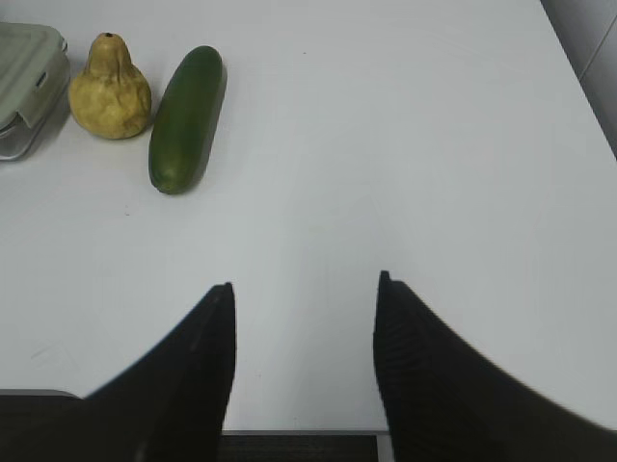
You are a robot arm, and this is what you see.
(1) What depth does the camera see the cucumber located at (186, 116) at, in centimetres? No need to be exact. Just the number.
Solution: 41
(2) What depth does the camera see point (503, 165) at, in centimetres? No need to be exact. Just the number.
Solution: 42
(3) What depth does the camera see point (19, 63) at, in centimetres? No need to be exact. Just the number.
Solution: 41
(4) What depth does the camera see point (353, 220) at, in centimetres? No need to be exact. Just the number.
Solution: 39
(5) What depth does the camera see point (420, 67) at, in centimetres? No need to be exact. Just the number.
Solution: 50
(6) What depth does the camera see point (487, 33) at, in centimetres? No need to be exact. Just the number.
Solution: 53
